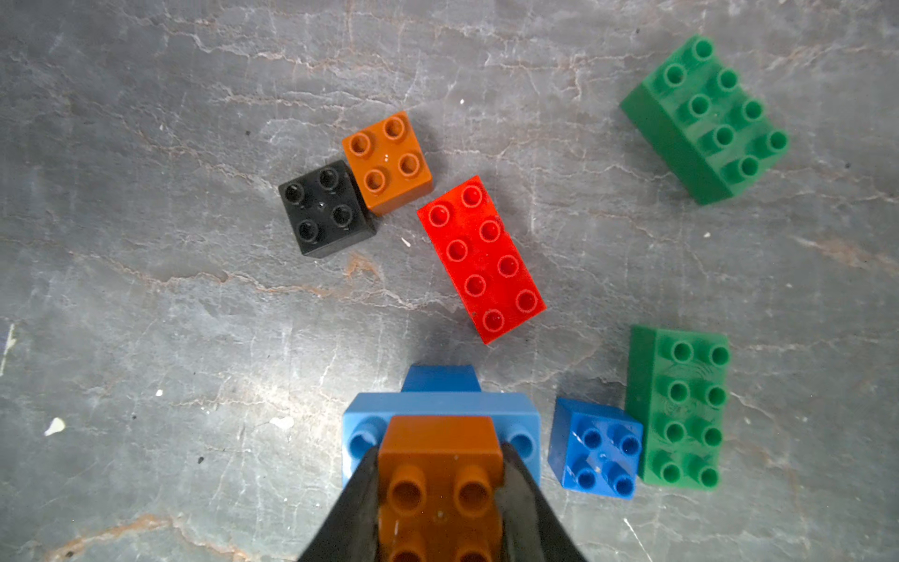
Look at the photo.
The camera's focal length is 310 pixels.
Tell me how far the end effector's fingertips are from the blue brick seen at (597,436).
~8.0 centimetres
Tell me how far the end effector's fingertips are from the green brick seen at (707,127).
~16.9 centimetres
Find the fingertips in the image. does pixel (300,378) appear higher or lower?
higher
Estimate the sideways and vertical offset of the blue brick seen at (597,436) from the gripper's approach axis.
right by 6.7 centimetres; down by 2.9 centimetres
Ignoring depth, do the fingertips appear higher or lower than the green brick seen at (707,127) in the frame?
lower
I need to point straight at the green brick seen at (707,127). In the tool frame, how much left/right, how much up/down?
right by 11.6 centimetres; up by 8.2 centimetres
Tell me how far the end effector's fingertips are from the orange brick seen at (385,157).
~11.3 centimetres
